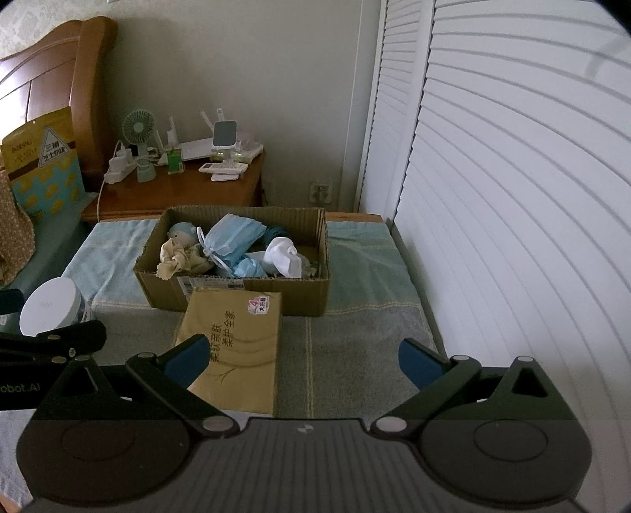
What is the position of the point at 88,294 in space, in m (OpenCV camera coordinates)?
(-0.322, 0.035, 0.350)

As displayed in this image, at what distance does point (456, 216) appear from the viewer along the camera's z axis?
31.2cm

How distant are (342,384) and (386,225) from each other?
357mm

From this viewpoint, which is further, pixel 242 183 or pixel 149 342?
pixel 242 183

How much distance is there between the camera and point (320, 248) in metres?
0.39

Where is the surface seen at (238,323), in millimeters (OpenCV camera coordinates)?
(-61, 49, 262)

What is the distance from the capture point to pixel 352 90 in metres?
0.80

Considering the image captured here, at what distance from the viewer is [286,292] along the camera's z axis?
311mm

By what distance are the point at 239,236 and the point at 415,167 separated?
29.5 centimetres

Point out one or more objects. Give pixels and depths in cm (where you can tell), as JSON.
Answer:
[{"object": "yellow snack bag", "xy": [43, 161]}, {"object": "white cloth", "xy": [284, 254], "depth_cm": 31.4}, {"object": "open cardboard box", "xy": [169, 294], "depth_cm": 31.6}, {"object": "tan tissue pack", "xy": [240, 339], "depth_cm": 25.0}, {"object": "small doll", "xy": [181, 238]}, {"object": "white-lidded jar", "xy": [51, 306]}]

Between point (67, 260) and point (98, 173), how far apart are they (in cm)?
30.5

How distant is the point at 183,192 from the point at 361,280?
0.52 meters

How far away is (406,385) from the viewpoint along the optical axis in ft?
0.91

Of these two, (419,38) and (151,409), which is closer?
(151,409)

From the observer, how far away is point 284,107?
0.84 meters

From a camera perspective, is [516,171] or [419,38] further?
[419,38]

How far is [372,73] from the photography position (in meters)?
0.74

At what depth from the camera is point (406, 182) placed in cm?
46.6
